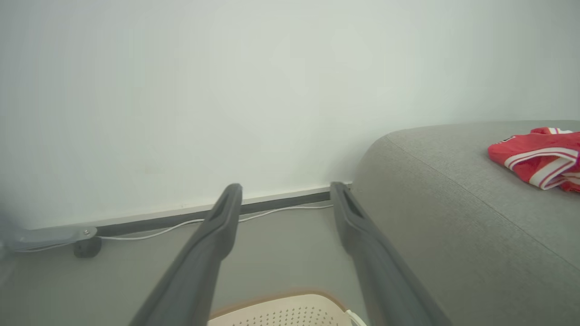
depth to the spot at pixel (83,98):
18 in
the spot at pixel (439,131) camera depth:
22 in
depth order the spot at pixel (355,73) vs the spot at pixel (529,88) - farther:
the spot at pixel (529,88)
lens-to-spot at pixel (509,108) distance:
36 in
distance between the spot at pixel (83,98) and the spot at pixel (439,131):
33 in
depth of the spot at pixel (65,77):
17 in
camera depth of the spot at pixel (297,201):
33 in
